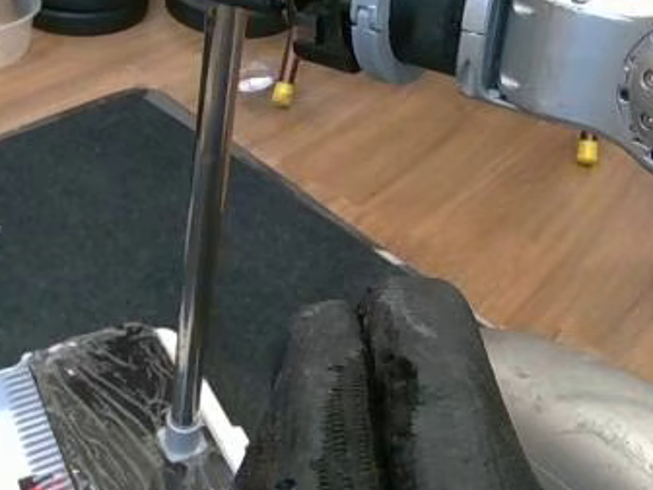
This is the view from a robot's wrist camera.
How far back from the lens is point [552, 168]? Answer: roughly 40.4 in
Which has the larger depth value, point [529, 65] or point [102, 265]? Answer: point [102, 265]
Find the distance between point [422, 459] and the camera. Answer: roughly 2.7 in
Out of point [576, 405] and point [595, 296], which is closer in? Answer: point [576, 405]
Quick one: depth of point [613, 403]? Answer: roughly 12.9 in
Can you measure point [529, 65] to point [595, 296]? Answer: roughly 25.8 in
